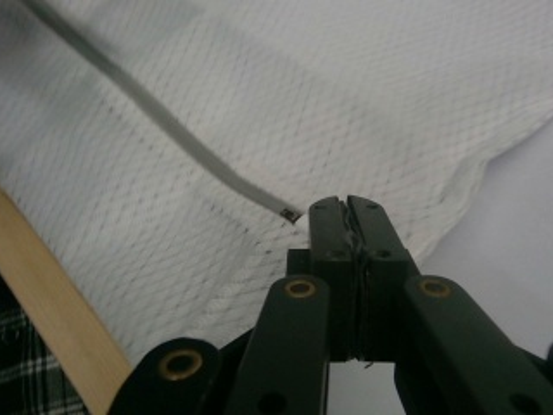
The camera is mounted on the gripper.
Is the surface at (533,21) more distant from the camera than 51 cm?
1. Yes 2. No
Answer:
2
What's the distance from my viewpoint to the surface at (272,199)?
1. 18.4 cm 2. 10.9 cm
Answer:
1
Tell me how far into the scene the surface at (291,101) sits, measured from the camera.
1. 21.0 cm 2. 42.3 cm
Answer:
1
